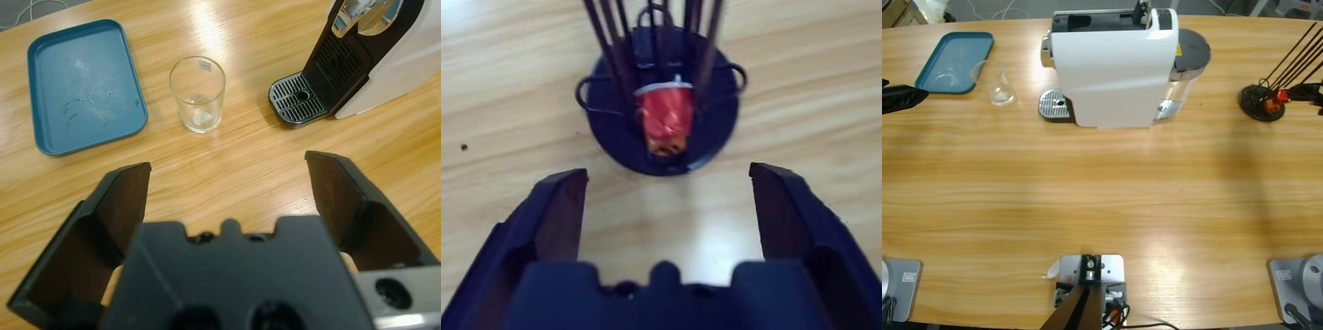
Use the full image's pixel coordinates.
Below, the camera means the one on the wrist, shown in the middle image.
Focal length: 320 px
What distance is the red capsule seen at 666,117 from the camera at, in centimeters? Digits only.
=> 18.1
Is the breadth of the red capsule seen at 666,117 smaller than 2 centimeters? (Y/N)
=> N
